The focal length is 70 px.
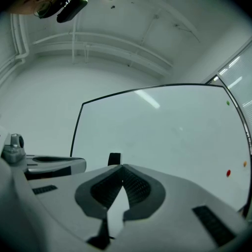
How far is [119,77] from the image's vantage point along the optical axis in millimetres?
1414

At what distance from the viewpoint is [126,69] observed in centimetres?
164.2

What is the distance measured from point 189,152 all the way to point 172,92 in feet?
1.117

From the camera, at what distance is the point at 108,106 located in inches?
18.23

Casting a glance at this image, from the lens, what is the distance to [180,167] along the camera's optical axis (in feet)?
0.792

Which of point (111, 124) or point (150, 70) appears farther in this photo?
point (150, 70)

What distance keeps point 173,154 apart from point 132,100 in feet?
1.179

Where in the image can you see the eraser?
(114, 159)

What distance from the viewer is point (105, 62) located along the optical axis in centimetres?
144.8

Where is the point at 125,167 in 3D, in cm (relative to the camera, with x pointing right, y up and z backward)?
(0.0, -5.8, -9.7)

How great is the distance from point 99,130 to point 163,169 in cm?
36.8

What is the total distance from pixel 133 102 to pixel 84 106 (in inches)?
15.76

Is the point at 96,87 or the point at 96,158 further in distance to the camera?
the point at 96,87

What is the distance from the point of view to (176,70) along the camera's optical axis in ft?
5.051

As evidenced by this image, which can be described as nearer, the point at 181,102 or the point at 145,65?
the point at 181,102

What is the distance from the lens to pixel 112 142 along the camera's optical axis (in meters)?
0.359

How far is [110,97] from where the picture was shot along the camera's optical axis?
0.491m

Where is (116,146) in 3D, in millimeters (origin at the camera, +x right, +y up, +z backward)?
(-43, -98, -347)
